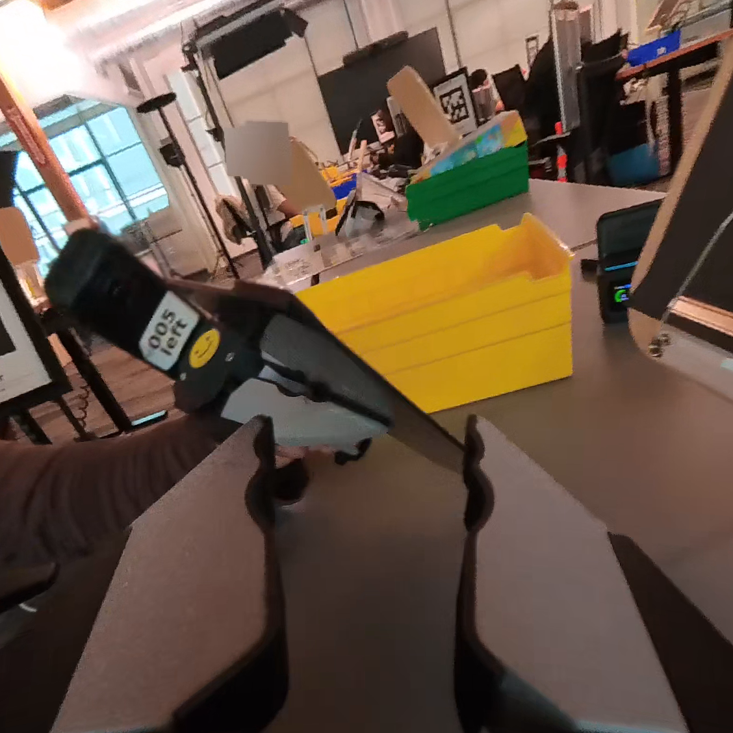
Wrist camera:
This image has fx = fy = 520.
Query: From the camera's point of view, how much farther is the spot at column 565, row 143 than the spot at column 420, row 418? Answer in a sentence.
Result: The gap is 214.8 cm.
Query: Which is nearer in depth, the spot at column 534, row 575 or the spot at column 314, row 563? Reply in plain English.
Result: The spot at column 534, row 575, by the look of it.
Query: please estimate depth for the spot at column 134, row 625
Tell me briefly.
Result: 6.9 cm, roughly.
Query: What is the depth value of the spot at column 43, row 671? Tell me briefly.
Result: Looks like 6.2 cm.
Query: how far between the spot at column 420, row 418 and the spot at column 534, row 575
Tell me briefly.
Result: Roughly 12.6 cm.
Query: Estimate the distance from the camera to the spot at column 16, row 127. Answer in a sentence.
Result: That's 488.3 cm.
